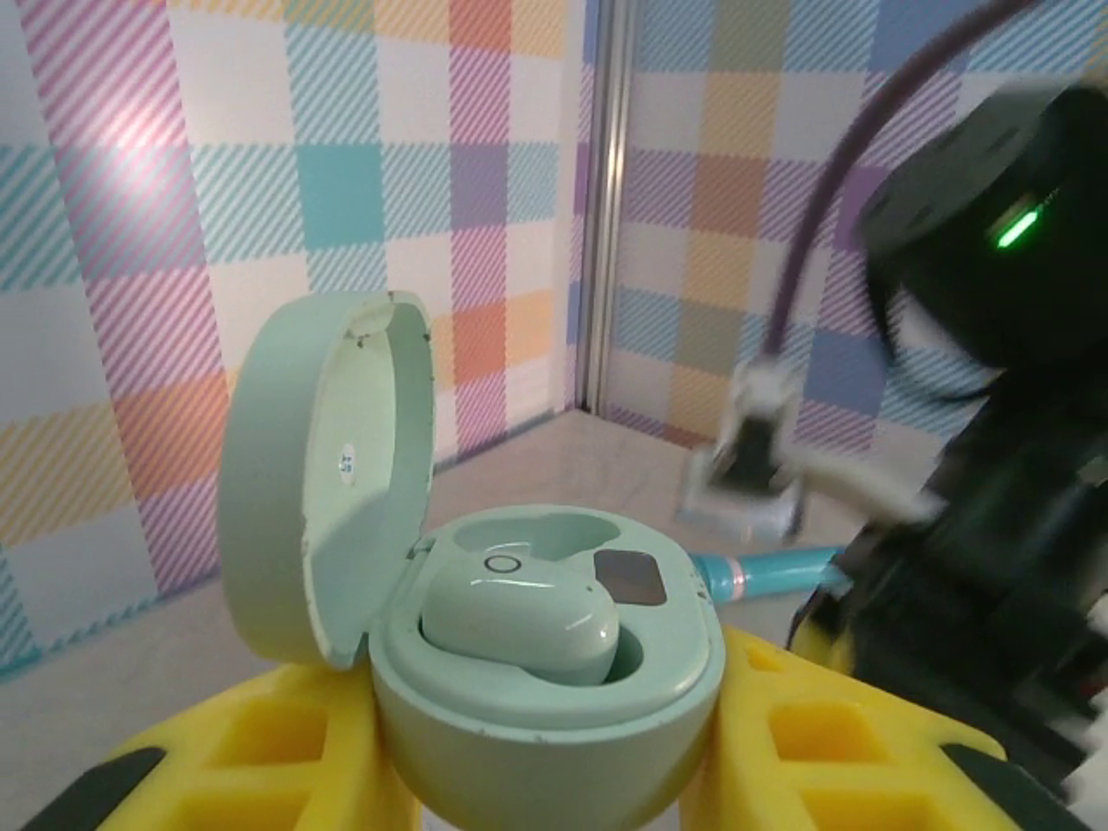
> Estimate the actual length of the seated earbud.
2.0 cm
> Give the depth of the seated earbud relative to the camera.
6.5 cm
> For the log: distance between the seated earbud at (x=520, y=624) and the pale green charging case at (x=547, y=753)?
1.2 cm
